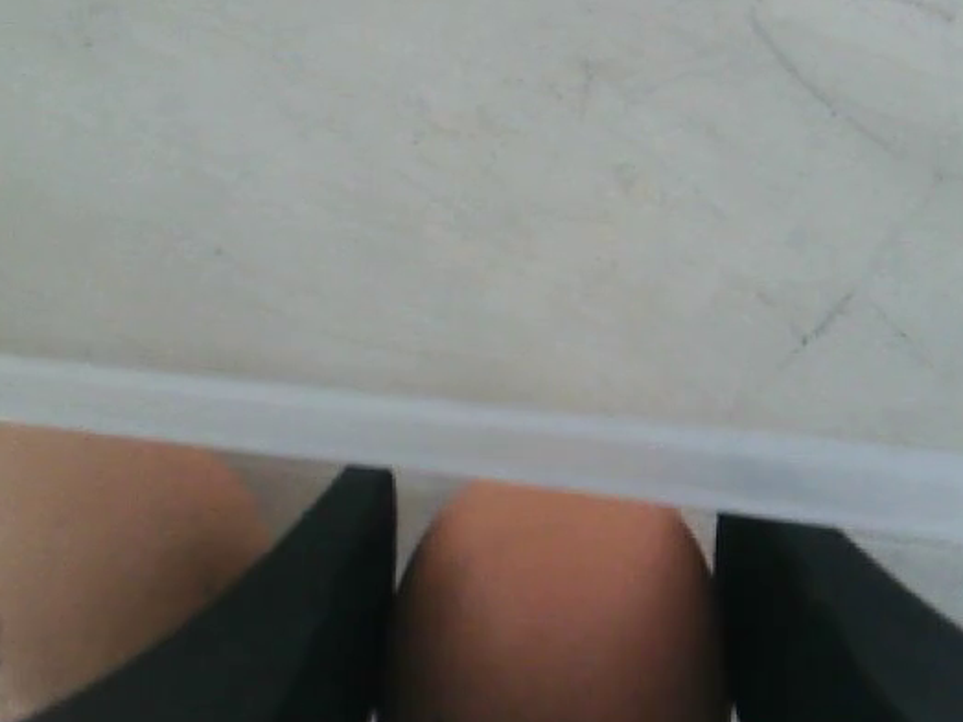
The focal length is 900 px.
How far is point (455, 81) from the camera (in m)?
0.152
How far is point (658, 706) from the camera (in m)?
0.093
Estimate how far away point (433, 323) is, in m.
0.150
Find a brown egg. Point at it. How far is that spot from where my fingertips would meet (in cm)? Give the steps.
Where the fingertips would meet: at (559, 519), depth ~ 12.0 cm
Brown egg: at (556, 634), depth ~ 9.4 cm
Forward = object depth - fingertip depth = 9.4 - 12.0 = -2.6 cm
Right of the fingertips ~ 0.0 cm
Down from the fingertips ~ 0.5 cm
Total distance = sqrt(forward**2 + right**2 + down**2) = sqrt((-2.6)**2 + 0.0**2 + 0.5**2) = 2.6 cm
